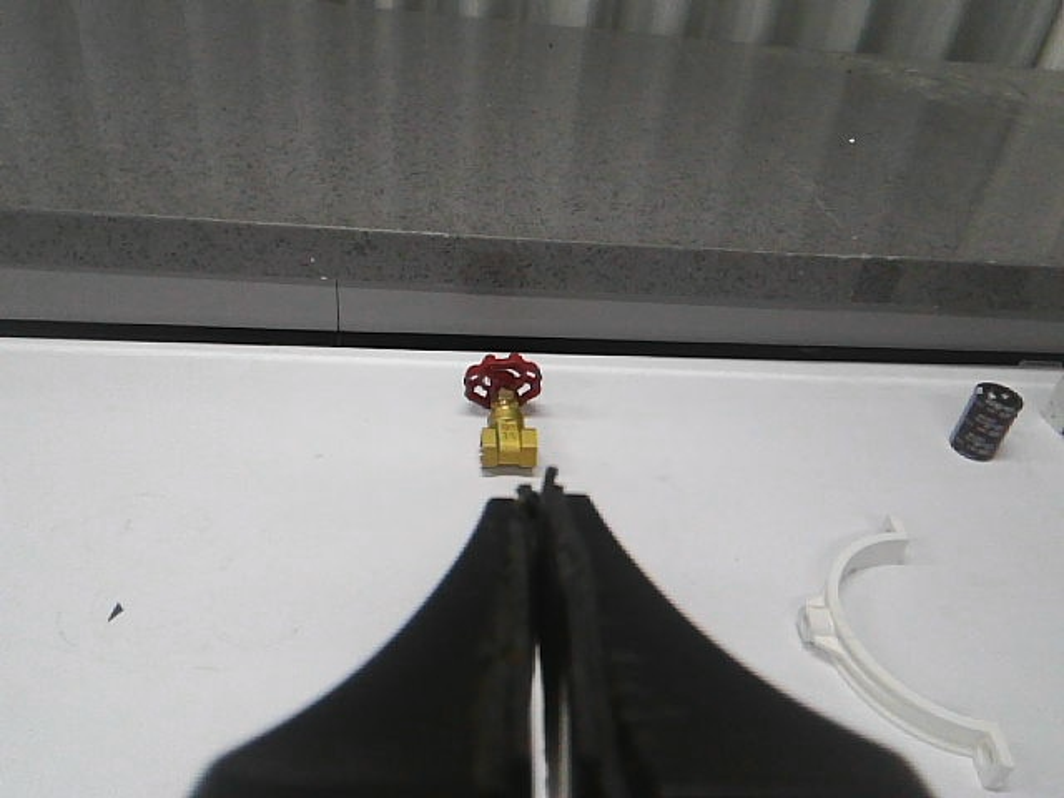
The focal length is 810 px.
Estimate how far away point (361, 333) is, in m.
0.599
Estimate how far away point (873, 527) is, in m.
0.497
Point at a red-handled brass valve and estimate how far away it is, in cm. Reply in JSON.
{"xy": [501, 383], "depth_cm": 53.2}
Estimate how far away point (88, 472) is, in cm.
46.8
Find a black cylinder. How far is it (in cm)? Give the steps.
Pixel: (995, 406)
Edges: (968, 458), (1004, 386)
Span in the image = sqrt((1004 - 968)^2 + (458 - 386)^2) = 80 px
True span ≈ 5.3 cm
Distance = focal length * true span / span in the image = 810 * 5.3 / 80 = 53.7 cm
